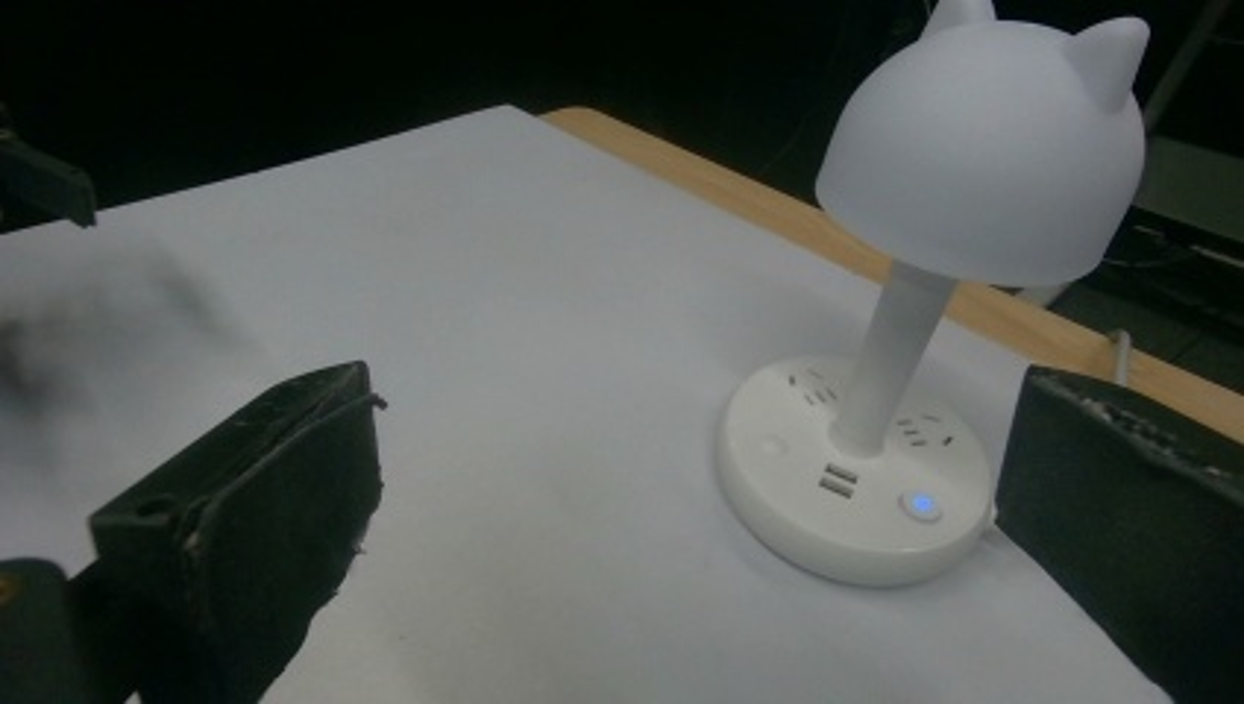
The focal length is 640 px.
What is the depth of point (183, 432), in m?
0.305
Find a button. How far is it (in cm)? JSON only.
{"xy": [916, 503], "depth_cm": 25.7}
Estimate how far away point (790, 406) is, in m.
0.298
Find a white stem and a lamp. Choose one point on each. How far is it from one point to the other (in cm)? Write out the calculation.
White stem: pixel (916, 288), depth ≈ 22.4 cm
Lamp: pixel (981, 168), depth ≈ 17.1 cm
Gap in the image plane ≈ 2.8 cm
Depth gap = 22.4 − 17.1 = 5.3 cm
Distance = √(gap in the image plane² + depth gap²) = √(2.8² + 5.3²) = 6.0 cm
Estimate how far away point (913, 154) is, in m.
0.178
